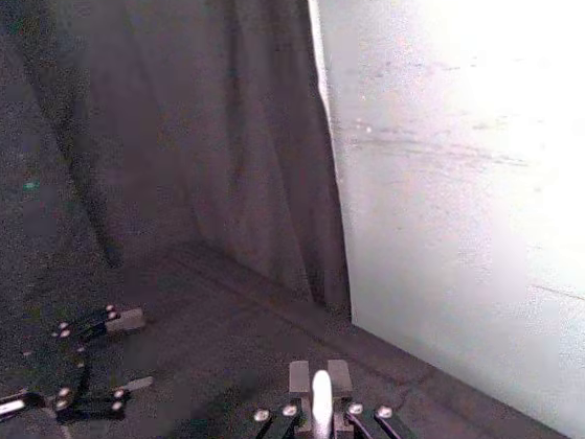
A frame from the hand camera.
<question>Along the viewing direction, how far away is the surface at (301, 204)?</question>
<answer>approximately 35 in</answer>
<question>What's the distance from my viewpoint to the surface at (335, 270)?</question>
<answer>approximately 37 in</answer>
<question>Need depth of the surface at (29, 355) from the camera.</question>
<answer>approximately 14 in</answer>
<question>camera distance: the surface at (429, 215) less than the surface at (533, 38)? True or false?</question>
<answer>false</answer>
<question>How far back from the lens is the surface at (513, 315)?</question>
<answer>approximately 27 in</answer>
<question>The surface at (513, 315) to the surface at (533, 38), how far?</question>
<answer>approximately 17 in</answer>
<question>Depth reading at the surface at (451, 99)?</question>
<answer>approximately 25 in</answer>
